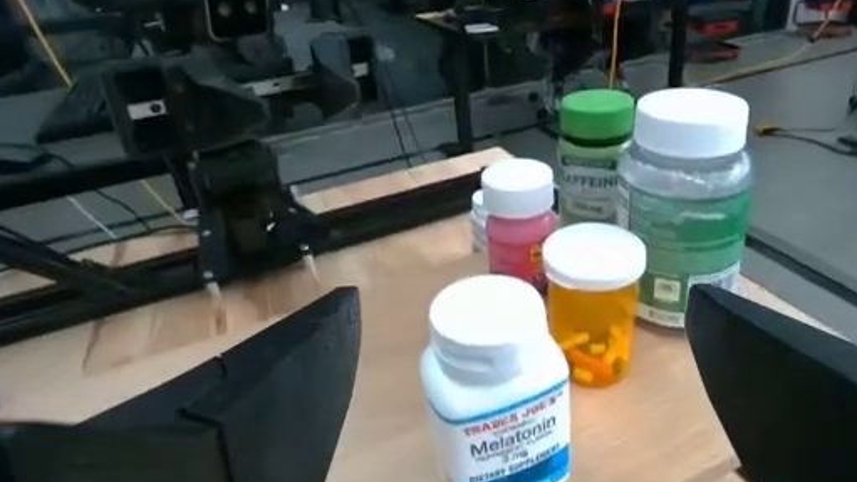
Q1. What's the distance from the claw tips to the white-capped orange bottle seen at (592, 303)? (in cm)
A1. My estimate: 13.1 centimetres.

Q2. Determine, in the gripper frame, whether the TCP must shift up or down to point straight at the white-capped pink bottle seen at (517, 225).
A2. Go down.

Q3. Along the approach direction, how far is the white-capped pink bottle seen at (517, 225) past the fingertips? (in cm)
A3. Still 17.0 centimetres.

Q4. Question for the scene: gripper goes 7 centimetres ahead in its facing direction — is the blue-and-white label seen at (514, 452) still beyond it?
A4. No.

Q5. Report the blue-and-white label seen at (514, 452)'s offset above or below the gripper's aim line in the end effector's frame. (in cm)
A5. Move the gripper 9.0 centimetres down.

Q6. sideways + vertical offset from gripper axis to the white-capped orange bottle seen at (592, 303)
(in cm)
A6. You'd move 3.6 centimetres right and 6.2 centimetres down.

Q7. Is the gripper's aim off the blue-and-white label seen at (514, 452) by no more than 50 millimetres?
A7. No.

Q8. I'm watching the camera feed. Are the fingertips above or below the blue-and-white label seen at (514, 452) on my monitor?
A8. In the camera image, the fingertips are above the blue-and-white label seen at (514, 452).

